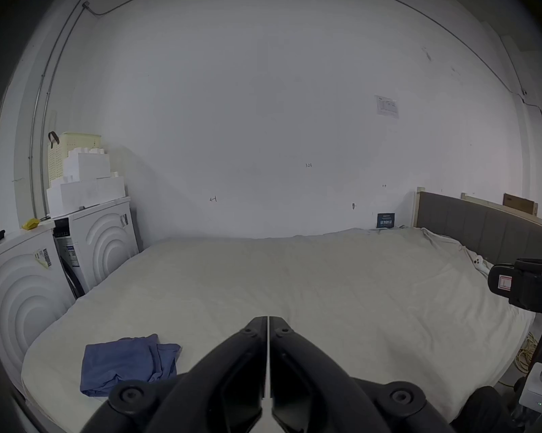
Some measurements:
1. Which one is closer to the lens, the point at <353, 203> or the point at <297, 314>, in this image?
the point at <297, 314>
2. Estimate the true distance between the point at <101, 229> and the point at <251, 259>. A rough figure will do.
862 mm
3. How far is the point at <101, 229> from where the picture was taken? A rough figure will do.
785 mm
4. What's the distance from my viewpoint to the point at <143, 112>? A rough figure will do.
1080 mm
